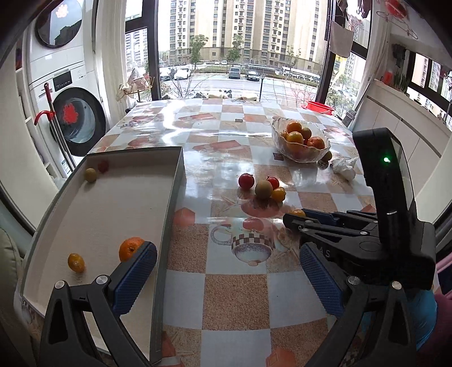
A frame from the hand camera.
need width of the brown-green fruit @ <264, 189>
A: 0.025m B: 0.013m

A: 0.025m

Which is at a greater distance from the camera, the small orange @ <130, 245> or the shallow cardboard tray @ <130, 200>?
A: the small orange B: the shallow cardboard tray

B: the shallow cardboard tray

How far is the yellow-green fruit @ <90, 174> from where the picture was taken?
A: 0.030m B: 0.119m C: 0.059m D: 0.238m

D: 0.238m

